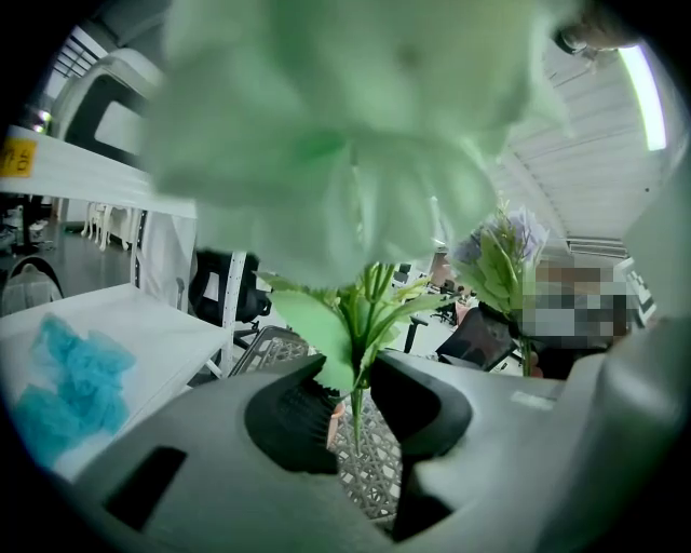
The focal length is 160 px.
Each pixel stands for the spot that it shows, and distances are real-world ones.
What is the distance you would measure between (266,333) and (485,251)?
0.648 m

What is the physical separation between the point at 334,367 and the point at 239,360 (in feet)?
1.478

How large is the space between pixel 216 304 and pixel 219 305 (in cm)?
2.2

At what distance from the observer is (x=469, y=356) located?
84.0 centimetres

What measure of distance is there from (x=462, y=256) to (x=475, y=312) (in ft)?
3.937

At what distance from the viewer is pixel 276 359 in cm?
44.8

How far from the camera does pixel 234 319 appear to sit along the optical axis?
0.554 m

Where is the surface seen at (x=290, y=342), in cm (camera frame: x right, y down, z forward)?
(-21.5, 24.6, 55.2)

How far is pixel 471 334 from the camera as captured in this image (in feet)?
3.059

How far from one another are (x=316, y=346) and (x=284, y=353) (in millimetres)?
499

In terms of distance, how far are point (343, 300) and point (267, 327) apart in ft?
1.979

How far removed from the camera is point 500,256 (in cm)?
12.6

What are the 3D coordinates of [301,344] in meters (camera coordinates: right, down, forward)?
(-0.178, 0.252, 0.563)

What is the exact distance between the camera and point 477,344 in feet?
2.766

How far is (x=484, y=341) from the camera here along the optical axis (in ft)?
2.655

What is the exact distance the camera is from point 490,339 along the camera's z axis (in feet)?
2.549

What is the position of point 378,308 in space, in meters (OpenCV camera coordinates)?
(0.017, 0.019, 0.094)

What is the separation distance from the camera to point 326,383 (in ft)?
0.260
